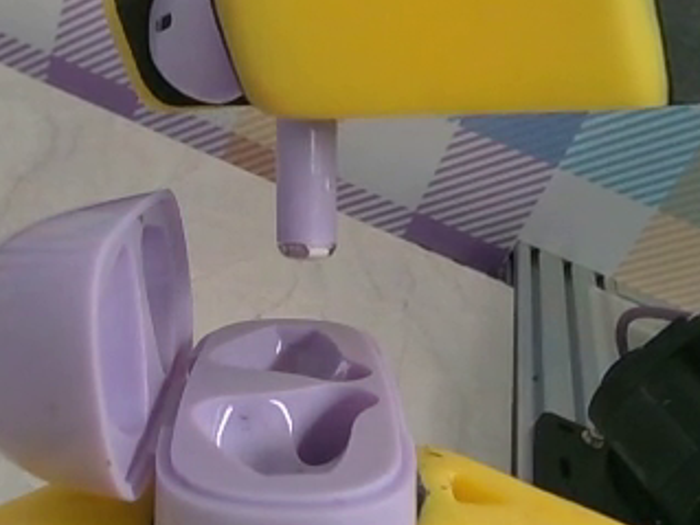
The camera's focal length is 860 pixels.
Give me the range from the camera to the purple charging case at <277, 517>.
Approximately 58 mm.

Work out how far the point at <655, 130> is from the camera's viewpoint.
Approximately 687 mm.

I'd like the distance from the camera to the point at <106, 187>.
Approximately 592 mm.

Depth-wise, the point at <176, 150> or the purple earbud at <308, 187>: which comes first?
The purple earbud at <308, 187>.

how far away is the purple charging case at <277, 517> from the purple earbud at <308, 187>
Approximately 36 mm.

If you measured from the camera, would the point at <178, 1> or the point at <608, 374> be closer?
The point at <178, 1>.

